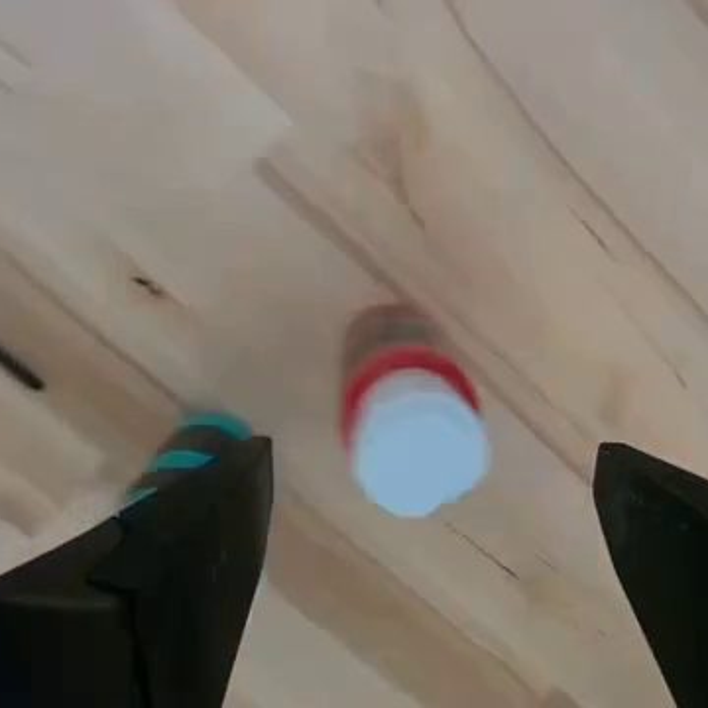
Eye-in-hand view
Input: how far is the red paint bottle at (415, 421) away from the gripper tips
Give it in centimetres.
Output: roughly 1.6 cm
